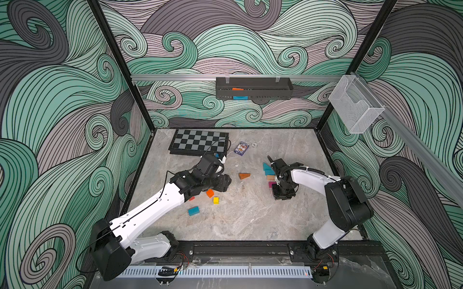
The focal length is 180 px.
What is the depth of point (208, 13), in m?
0.767
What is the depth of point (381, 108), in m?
0.734
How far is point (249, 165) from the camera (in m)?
1.046
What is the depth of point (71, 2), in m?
0.632
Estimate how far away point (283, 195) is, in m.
0.811
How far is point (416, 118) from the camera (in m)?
0.635
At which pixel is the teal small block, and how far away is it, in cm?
(194, 210), 87.1 cm
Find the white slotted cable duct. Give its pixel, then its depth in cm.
(154, 272), 70.9 cm
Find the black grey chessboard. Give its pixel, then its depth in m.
(185, 142), 1.107 m
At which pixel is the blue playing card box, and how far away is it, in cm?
(241, 148), 109.7 cm
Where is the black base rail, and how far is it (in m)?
(354, 252), 0.762 m
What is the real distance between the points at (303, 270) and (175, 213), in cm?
60.7
